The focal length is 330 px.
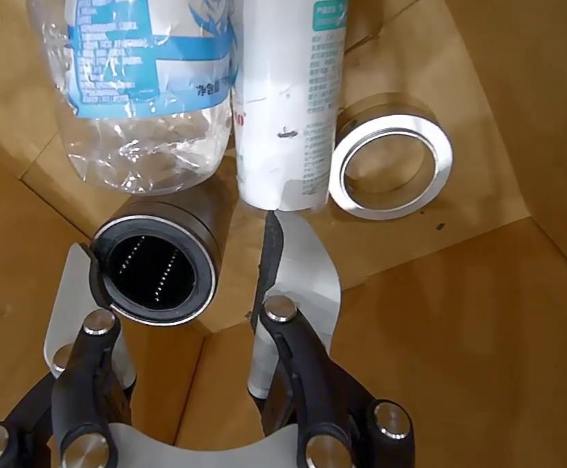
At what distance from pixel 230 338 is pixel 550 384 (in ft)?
0.585

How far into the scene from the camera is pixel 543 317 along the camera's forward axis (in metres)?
0.140

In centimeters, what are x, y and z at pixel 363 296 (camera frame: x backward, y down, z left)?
(-20.2, 3.7, -4.5)

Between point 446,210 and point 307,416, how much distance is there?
0.145 meters

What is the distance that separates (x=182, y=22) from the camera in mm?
84

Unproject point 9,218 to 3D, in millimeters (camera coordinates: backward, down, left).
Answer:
(-162, -8, 155)

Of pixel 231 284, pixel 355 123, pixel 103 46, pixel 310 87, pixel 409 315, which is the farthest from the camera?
pixel 231 284

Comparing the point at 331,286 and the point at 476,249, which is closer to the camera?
the point at 331,286

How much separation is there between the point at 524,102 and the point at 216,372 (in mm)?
213

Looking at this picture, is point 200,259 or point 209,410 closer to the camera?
point 200,259

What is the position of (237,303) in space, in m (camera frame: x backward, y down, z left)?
(-0.232, 0.050, 0.035)

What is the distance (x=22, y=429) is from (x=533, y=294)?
0.183 m

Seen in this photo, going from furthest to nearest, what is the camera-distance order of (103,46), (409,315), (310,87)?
(409,315)
(310,87)
(103,46)

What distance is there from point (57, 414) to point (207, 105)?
0.090 meters

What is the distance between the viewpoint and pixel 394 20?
0.128 metres

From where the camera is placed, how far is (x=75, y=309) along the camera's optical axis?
3.25 inches

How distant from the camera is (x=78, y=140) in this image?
0.339ft

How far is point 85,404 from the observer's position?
5.8 centimetres

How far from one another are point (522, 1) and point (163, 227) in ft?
0.380

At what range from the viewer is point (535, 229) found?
0.168 meters

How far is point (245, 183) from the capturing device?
0.132 meters

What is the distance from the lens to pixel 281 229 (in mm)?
98
